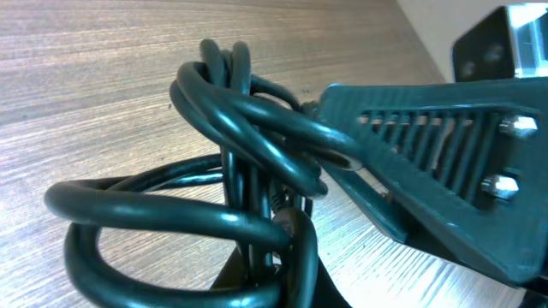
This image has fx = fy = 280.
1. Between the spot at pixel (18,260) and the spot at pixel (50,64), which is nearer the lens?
the spot at pixel (18,260)
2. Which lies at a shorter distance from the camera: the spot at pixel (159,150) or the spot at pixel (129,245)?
the spot at pixel (129,245)
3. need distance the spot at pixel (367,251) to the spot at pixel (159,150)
0.300 m
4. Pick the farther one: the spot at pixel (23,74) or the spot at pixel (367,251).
the spot at pixel (367,251)
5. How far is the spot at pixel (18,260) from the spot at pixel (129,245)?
0.079 m
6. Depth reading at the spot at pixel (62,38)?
0.292 m
